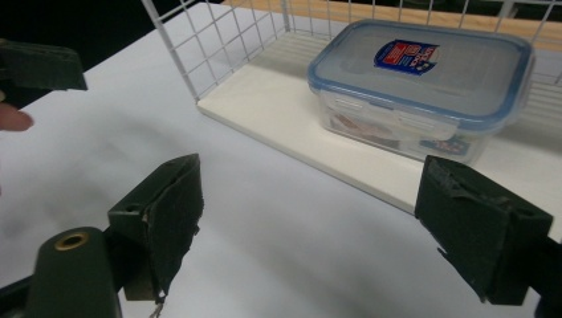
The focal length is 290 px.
Which is the closer of the two, the box at pixel (420, 85) or the surface at (137, 21)?
the box at pixel (420, 85)
Which is the closer of the two, the surface at (86, 182) or the surface at (178, 85)?
the surface at (86, 182)
Which is the closer of the two, the surface at (514, 220) or the surface at (101, 179)?
the surface at (514, 220)
